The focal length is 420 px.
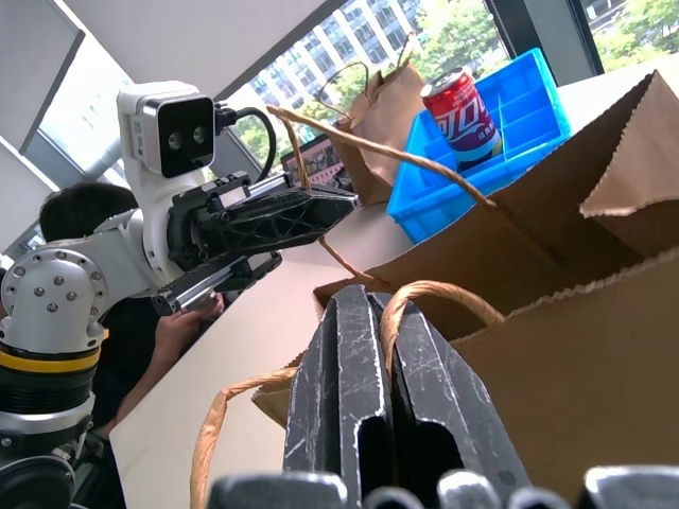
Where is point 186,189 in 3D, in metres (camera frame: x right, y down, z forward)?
(-0.086, -0.038, 0.244)

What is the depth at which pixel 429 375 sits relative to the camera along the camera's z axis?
66 millimetres

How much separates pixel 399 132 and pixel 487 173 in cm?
30.7

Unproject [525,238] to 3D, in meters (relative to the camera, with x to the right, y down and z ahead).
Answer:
(0.089, -0.008, 0.193)

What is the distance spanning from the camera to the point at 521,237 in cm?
19.3

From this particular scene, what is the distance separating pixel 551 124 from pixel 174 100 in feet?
1.34

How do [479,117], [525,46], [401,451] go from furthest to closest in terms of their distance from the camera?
[525,46] > [479,117] > [401,451]

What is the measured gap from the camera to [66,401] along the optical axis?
0.899 ft

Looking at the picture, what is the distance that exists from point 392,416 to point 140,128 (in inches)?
8.25

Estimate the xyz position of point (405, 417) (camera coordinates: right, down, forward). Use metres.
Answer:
(0.011, 0.024, 0.062)

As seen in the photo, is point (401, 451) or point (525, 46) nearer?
point (401, 451)

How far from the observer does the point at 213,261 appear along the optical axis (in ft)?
0.72

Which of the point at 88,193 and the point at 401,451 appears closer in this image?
the point at 401,451

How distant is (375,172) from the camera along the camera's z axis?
67.2cm

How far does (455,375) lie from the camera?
66 millimetres

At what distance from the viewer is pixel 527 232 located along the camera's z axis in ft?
0.63

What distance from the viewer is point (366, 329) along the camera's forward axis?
0.07 m

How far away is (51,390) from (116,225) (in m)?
0.12

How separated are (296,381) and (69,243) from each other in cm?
25.3

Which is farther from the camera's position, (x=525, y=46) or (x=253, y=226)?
(x=525, y=46)

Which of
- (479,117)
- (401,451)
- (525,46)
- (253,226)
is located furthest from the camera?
(525,46)

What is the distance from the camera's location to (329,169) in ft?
2.80

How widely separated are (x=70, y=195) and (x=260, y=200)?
0.82 m
